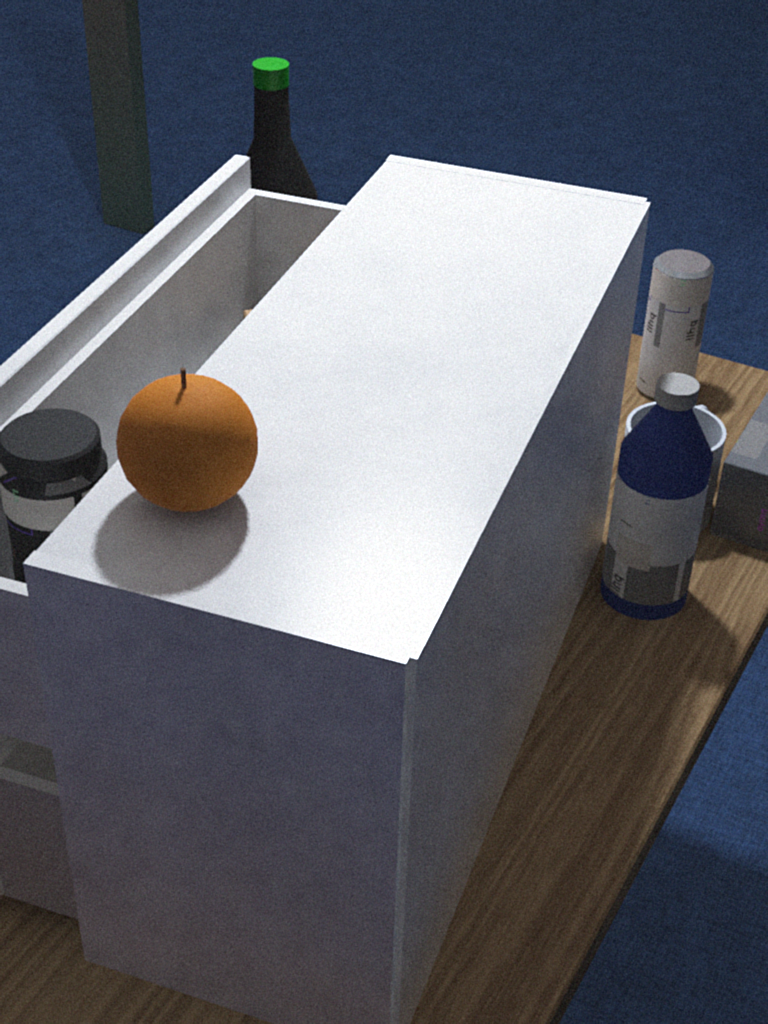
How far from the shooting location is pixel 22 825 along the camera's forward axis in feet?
2.780

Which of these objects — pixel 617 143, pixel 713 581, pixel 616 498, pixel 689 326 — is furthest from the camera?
pixel 617 143

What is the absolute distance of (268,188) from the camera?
4.113 feet

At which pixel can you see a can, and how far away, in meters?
(674, 317), 1.323 meters

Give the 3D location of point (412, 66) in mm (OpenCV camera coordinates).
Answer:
(79, -1240, 4125)

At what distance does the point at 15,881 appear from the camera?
88.3cm

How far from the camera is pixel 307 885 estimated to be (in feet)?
2.487

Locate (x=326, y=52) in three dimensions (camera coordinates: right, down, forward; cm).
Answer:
(-16.3, -130.1, 419.8)

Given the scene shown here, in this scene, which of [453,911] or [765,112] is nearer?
[453,911]

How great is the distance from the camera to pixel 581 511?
1.047 m

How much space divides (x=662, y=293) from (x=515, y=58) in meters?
3.080

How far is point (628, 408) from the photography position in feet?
4.495

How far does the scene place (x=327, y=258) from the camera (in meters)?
0.950

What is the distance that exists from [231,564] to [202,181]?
2.922 meters

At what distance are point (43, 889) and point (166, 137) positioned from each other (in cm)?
305.7

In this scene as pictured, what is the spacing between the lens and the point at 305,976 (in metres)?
0.804

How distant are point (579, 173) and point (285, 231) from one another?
2.585 metres

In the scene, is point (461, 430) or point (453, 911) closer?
point (461, 430)
